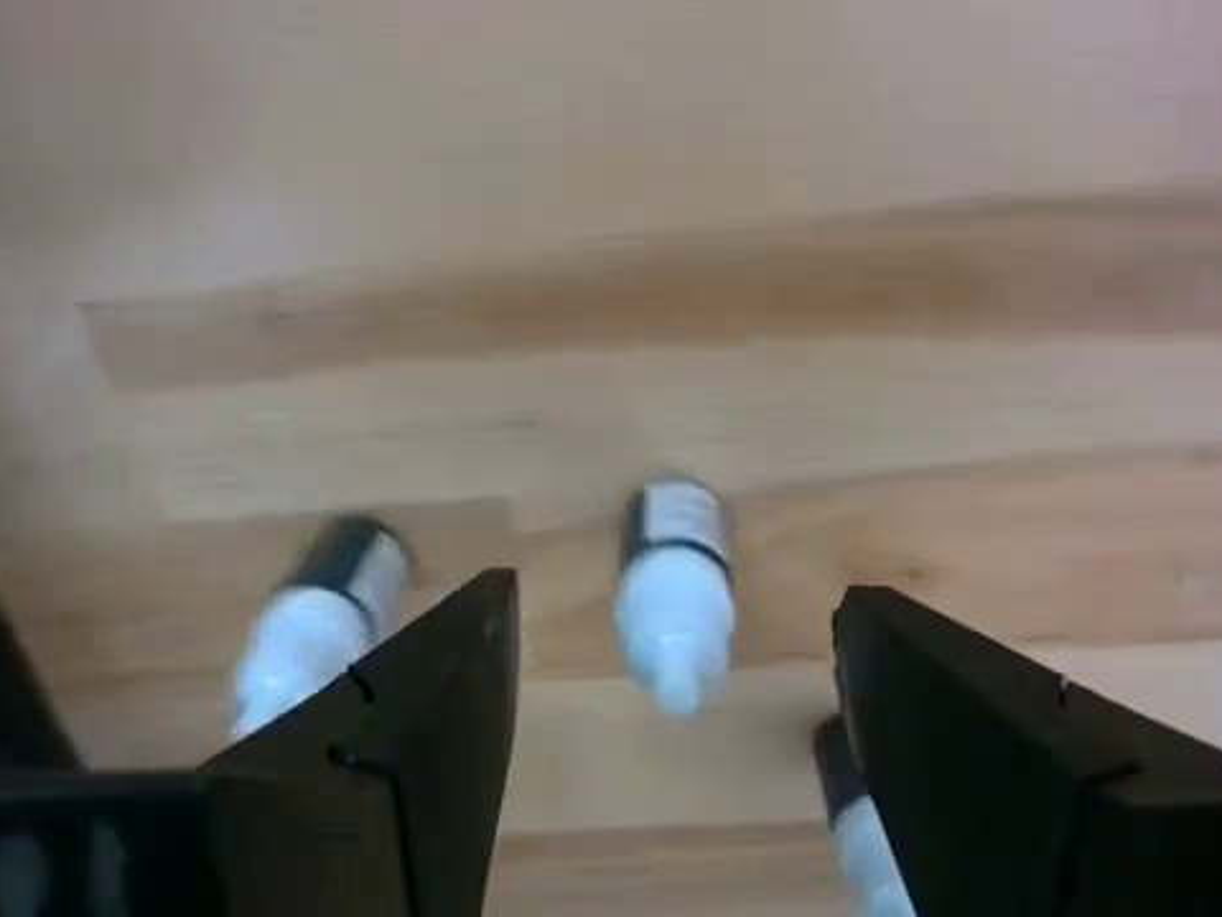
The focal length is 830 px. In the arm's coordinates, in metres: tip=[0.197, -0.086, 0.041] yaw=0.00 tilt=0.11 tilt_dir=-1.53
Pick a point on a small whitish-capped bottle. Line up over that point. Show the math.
Small whitish-capped bottle: pixel (675, 592)
Where the gripper would land: (673, 517)
Gap right in the image ≈ 0.000 m
Gap up in the image ≈ -0.006 m
Image right, in the arm's axes = (cos(yaw), sin(yaw)) = (cos(0.00), sin(0.00)) = (1.000, 0.000)
Image up, in the arm's axes = (-sin(yaw), cos(yaw)) = (0.000, 1.000)
Move = gap right · image right + gap up · image up = 0.000 · (1.000, 0.000) + (-0.006) · (0.000, 1.000) = (0.000, -0.006) m
Goal = tip + move = (0.197, -0.086) + (0.000, -0.006) = (0.197, -0.092) m
Length of the move = √(0.000² + (-0.006)²) = 0.006 m
Lined up before the move (within 0.02 m)? 0.006 < 0.02, so yes
